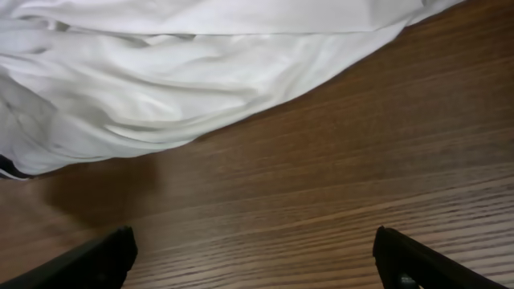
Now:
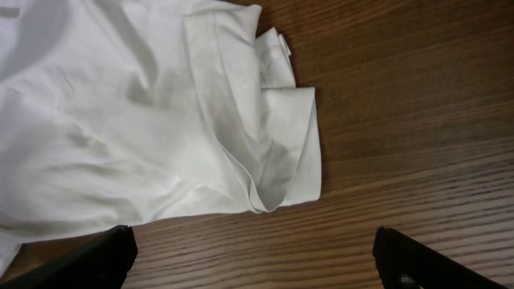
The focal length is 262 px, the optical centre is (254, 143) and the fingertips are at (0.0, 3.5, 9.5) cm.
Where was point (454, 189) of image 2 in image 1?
[455, 212]
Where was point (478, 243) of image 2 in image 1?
[480, 266]
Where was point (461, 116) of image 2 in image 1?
[458, 142]
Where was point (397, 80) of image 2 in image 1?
[397, 108]
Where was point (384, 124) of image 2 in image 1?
[385, 149]
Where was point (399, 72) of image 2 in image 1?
[398, 101]
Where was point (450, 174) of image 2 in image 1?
[450, 198]
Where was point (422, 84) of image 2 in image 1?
[419, 112]
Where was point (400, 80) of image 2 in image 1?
[399, 108]
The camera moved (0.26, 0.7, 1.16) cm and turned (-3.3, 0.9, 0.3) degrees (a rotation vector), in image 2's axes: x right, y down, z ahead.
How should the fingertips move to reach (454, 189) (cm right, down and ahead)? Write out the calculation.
In image 1: (455, 212)
Lens distortion: small
Corrected for the turn = (455, 212) rotated by (3.3, -0.9, -0.3) degrees = (446, 194)
Shift in x = 446 - 454 = -8 px, too small to triangulate
Depth: about 19.5 cm
Right of the camera: about 15.1 cm
Down from the camera: about 3.4 cm
Offset = (right, down, depth) - fingertips = (15.1, 3.4, 19.5) - (0.0, 3.5, 9.5) = (15.1, -0.1, 10.0) cm
Between the fingers? no
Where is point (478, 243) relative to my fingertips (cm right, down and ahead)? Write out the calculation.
In image 1: (480, 266)
Lens distortion: small, but the point shifts too little to triangulate reliably
Depth: about 19.8 cm
Right of the camera: about 17.2 cm
Down from the camera: about 7.7 cm
Offset = (right, down, depth) - fingertips = (17.2, 7.7, 19.8) - (0.0, 3.5, 9.5) = (17.2, 4.2, 10.3) cm
Between the fingers? no
